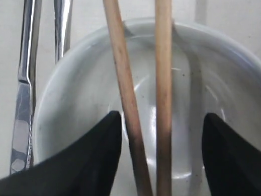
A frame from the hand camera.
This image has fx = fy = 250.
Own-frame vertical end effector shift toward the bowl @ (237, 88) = up
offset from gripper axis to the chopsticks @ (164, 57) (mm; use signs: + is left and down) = -2, -40
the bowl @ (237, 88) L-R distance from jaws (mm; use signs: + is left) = -44
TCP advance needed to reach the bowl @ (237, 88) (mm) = 25
